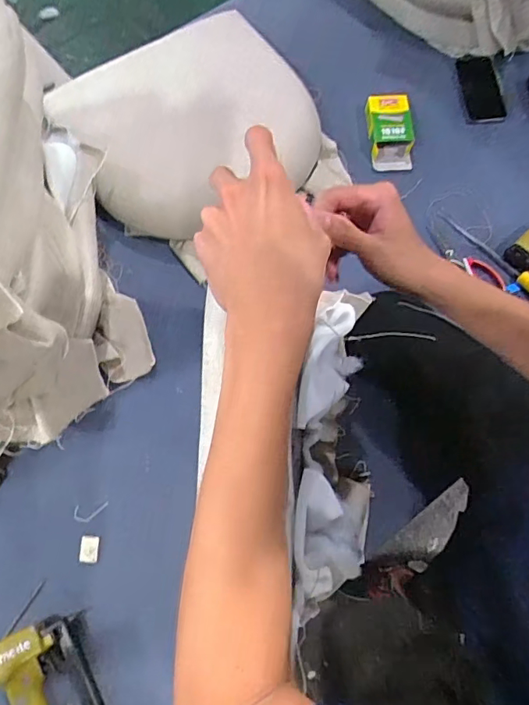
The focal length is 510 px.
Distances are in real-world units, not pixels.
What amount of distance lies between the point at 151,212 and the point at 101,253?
0.425ft

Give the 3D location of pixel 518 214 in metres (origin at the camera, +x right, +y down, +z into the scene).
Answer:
(0.436, -0.237, 0.870)

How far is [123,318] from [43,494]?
11.85 inches

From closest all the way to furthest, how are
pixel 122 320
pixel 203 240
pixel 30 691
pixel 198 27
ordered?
pixel 203 240 → pixel 30 691 → pixel 122 320 → pixel 198 27

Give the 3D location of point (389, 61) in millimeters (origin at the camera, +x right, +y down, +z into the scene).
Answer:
(244, -566, 986)

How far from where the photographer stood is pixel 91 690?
685 millimetres

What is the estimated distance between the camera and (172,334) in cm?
86.3

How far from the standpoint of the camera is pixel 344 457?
0.777 metres

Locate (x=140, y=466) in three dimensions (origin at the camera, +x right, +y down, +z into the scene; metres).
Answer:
(-0.197, 0.182, 0.806)

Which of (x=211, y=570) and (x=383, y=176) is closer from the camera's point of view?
(x=211, y=570)

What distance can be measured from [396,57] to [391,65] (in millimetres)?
19

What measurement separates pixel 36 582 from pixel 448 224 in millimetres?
869

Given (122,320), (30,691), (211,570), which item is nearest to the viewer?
(211,570)

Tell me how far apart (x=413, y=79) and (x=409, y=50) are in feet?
0.181

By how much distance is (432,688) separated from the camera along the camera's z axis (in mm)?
1265

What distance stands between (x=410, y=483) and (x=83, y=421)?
1.722ft

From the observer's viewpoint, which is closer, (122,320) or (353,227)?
(353,227)

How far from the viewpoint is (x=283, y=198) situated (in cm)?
32.1

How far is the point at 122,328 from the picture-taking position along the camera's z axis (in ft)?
2.775

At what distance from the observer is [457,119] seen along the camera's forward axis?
938mm

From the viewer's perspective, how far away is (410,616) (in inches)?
50.66

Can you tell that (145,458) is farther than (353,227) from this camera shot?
Yes

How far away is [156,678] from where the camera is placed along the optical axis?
720 mm
